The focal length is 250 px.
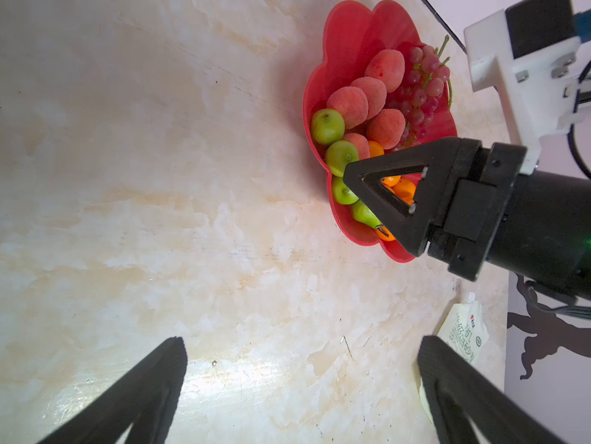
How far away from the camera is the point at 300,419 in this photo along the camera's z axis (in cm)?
25.5

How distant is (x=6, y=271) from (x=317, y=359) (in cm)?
24.7

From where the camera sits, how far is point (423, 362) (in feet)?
0.323

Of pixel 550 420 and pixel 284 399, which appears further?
pixel 550 420

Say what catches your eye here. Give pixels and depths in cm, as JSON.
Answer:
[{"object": "red scalloped fruit bowl", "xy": [348, 34], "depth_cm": 23.4}, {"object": "flat cream printed pouch", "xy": [463, 330], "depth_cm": 43.4}]

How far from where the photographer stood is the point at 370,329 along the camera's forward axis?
12.26 inches

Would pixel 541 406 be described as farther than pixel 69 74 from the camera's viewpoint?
Yes

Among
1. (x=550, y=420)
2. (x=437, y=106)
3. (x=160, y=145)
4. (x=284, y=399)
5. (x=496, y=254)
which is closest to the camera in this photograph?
(x=496, y=254)

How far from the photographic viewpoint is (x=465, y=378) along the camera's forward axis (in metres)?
0.071

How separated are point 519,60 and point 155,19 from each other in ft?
0.778

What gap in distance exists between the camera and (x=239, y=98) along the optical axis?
0.213 meters

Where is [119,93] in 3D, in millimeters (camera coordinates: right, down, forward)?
(-120, -82, 167)

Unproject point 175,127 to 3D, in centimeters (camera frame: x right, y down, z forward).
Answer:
(-9.1, -6.7, 18.6)

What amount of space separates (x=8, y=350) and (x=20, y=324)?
0.013m

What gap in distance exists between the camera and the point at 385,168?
169mm

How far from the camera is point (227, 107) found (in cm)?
20.7

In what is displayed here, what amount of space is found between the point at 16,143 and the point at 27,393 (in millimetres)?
134

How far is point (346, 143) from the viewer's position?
218 millimetres
